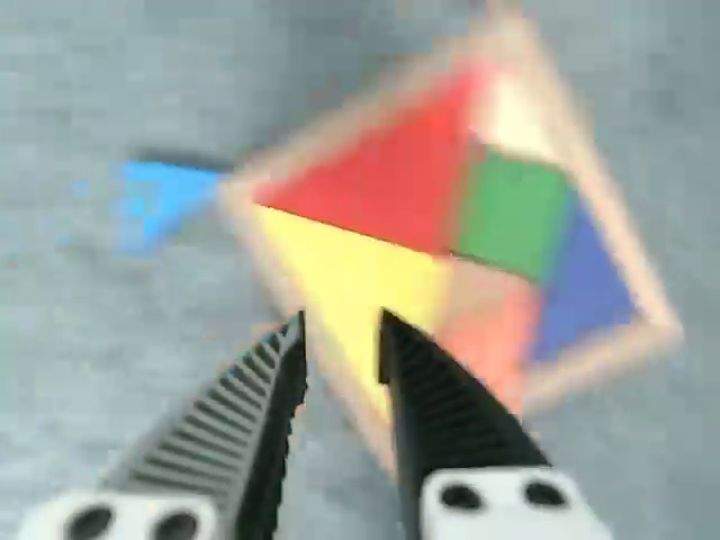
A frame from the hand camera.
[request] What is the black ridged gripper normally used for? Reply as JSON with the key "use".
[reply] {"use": "grasping and holding objects"}
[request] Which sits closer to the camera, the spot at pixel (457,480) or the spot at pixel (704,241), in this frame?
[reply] spot at pixel (457,480)
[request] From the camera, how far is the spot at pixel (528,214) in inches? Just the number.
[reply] 7
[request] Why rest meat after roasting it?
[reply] Resting lets the juices settle back through the meat, so less is lost when it is cut.
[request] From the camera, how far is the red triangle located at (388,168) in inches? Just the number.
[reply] 7
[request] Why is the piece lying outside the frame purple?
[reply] The piece lying outside the frame is actually bright blue, not purple.
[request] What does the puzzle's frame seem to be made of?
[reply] The frame seems to be made of light-coloured wood.
